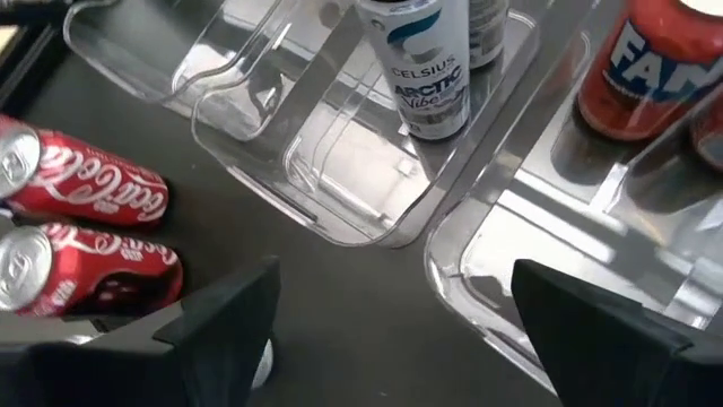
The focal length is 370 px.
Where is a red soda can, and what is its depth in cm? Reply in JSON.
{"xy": [76, 271], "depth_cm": 24.7}
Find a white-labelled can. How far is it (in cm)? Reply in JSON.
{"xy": [480, 45], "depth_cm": 27.7}
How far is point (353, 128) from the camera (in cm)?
33.4
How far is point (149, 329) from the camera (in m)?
0.062
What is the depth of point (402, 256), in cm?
29.5
